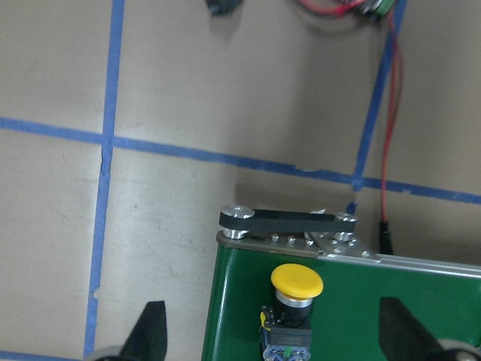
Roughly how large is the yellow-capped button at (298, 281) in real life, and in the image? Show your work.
Physical span ≈ 4.4 cm
Opposite edges: (271, 275), (322, 287)
Span in pixels = √((322 − 271)² + (287 − 275)²) = 52 px
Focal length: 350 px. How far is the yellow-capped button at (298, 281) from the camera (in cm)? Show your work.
Distance from the camera = focal length × physical span / span in pixels = 350 × 4.4 / 52 = 29.6 cm
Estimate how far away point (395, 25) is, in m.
0.345
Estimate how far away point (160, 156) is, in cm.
35.7
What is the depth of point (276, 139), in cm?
36.1
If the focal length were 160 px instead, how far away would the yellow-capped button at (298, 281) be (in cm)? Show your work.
Distance from the camera = focal length × physical span / span in pixels = 160 × 4.4 / 52 = 13.5 cm
